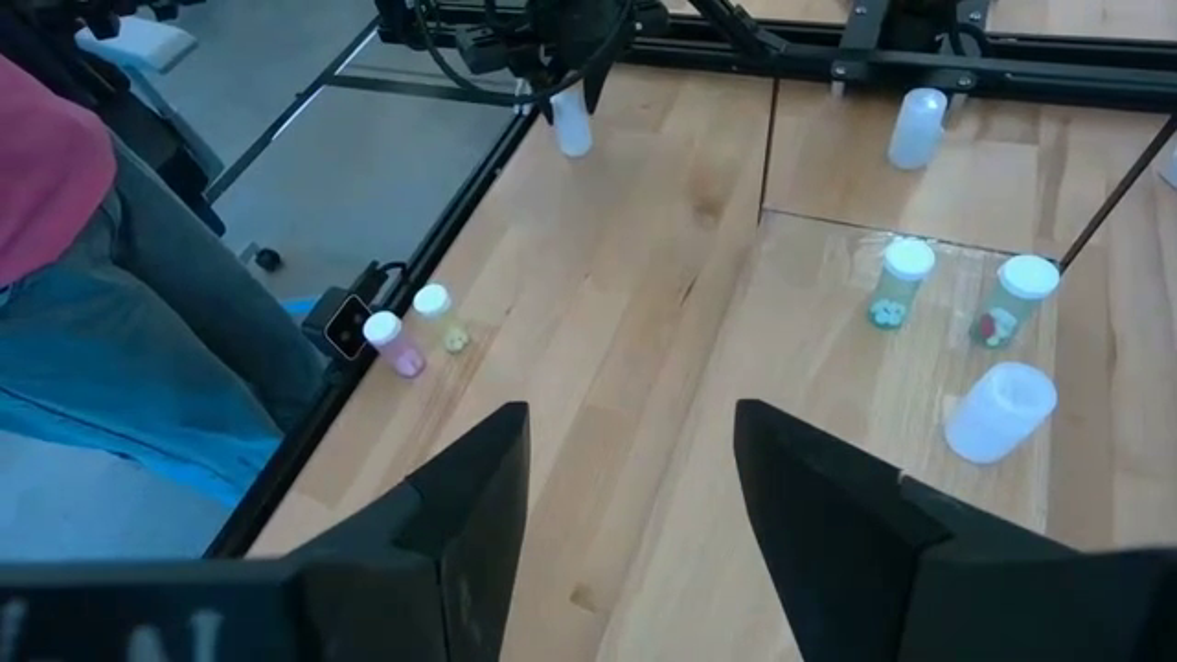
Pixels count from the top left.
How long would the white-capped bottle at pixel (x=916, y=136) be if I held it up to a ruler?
About 0.070 m
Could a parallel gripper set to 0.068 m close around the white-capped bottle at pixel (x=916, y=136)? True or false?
True
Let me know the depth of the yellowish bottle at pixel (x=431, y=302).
About 0.447 m
